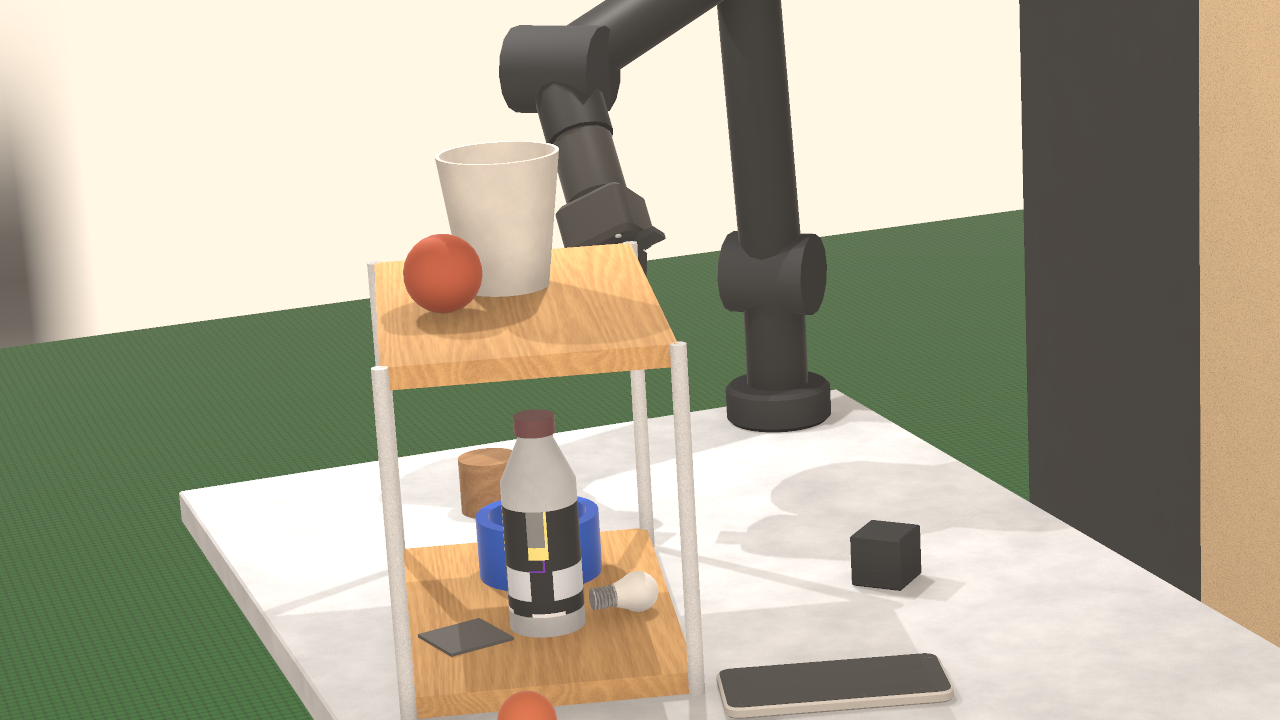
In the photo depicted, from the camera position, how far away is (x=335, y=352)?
6.24 m

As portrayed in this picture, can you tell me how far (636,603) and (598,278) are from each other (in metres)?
0.24

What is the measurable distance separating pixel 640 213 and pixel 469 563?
0.32m

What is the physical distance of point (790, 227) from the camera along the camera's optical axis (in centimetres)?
247.6

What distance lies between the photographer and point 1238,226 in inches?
118.18

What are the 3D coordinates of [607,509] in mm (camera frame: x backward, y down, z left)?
(-2315, 126, 27)

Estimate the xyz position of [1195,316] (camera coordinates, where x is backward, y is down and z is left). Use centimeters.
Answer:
(-339.7, -5.4, -69.0)

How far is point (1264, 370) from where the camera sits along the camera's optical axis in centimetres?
299.3

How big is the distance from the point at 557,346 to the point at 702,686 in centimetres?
26.1

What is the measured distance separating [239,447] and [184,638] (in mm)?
1093

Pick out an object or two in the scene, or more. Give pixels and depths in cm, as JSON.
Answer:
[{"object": "cube", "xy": [885, 555], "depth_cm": 207.9}, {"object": "cylinder", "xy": [481, 478], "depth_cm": 229.9}]

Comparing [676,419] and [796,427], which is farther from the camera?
[796,427]

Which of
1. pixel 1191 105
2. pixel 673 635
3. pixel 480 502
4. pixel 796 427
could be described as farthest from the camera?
pixel 1191 105

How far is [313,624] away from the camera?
6.838 feet

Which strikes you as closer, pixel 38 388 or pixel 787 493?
pixel 787 493

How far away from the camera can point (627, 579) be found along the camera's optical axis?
2.02m

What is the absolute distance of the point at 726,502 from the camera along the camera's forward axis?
2315 mm

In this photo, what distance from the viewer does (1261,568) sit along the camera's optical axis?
10.029ft
